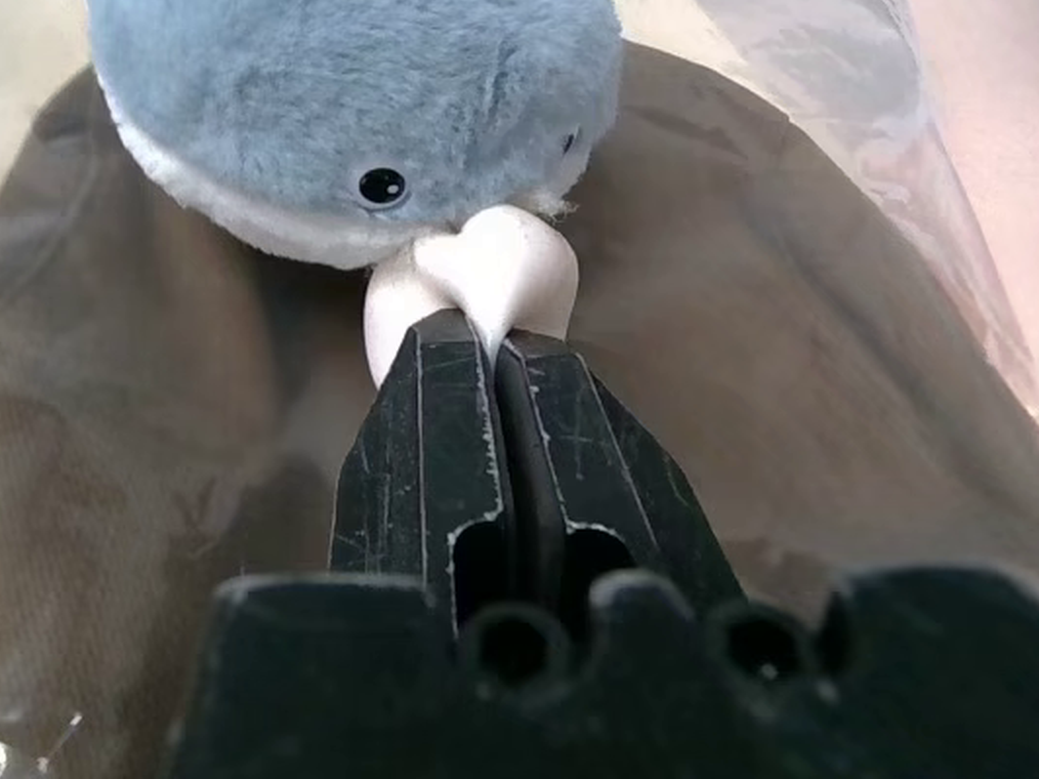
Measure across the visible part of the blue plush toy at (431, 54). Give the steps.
Physical size: about 7.3 cm
Edge pixels: (92, 54), (622, 54)
Size in pixels = 622 - 92 = 530 px
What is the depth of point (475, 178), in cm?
10.3
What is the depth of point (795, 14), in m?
0.241
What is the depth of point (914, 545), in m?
0.123
